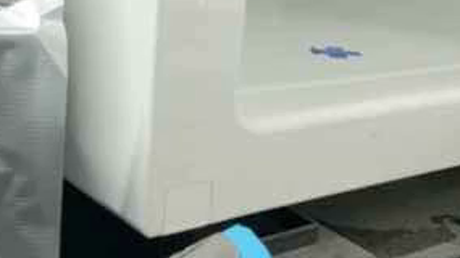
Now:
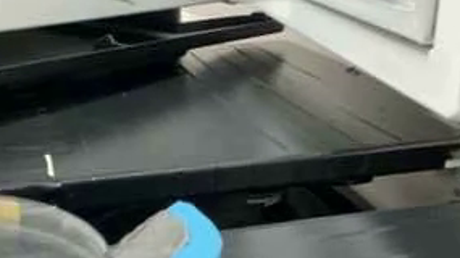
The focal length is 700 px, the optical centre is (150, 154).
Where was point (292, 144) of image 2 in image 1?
out of view
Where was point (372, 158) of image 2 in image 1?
out of view
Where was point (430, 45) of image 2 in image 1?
out of view
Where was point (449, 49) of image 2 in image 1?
out of view
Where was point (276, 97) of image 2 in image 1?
out of view
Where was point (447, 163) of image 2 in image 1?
out of view
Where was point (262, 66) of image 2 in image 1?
out of view
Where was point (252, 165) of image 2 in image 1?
out of view
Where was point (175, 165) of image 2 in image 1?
out of view
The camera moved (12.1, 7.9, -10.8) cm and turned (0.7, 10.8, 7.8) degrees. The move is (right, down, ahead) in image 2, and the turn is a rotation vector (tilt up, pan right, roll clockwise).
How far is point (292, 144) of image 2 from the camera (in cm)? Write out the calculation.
Match in image 1: out of view, so can't triangulate
Depth by eye ≈ 32.2 cm
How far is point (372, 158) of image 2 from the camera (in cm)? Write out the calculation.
Match in image 1: out of view, so can't triangulate
Depth by eye ≈ 31.6 cm
